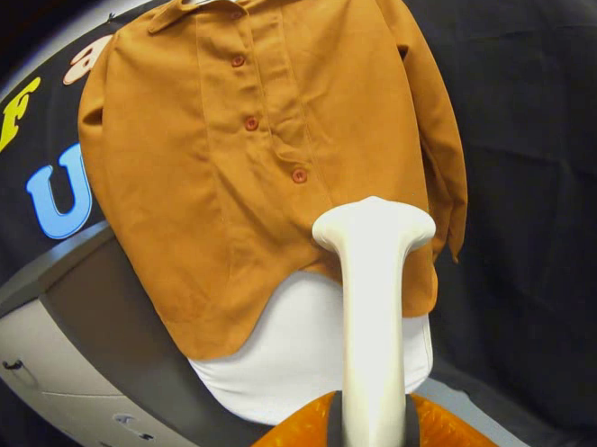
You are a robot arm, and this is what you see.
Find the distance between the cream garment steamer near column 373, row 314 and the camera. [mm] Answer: 130 mm
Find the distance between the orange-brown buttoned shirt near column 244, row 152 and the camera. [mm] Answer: 319 mm
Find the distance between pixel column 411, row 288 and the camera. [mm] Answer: 332 mm
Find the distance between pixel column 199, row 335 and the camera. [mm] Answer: 327 mm
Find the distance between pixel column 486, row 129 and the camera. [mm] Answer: 649 mm
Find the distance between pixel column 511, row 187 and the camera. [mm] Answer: 605 mm
